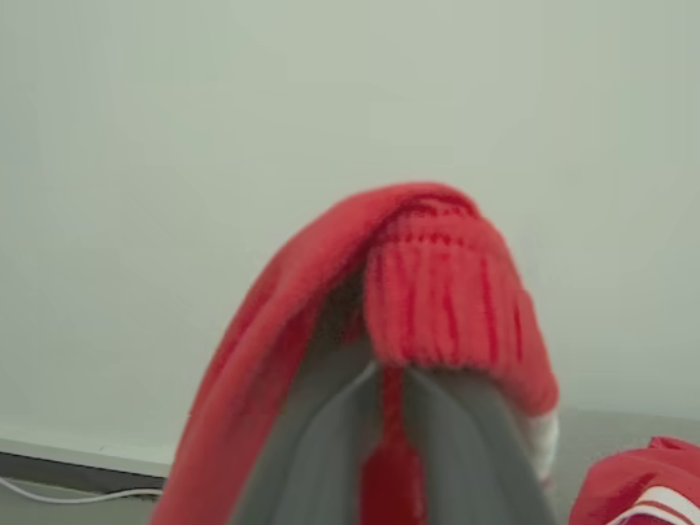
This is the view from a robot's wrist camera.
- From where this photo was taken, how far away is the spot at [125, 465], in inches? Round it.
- 31 in
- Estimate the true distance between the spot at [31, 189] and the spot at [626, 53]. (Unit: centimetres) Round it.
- 59 cm
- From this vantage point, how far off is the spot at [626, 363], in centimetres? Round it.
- 64 cm
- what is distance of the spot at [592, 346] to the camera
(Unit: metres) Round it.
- 0.64 m
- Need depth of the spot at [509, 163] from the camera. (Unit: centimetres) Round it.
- 58 cm
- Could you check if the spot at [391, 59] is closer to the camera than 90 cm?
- yes
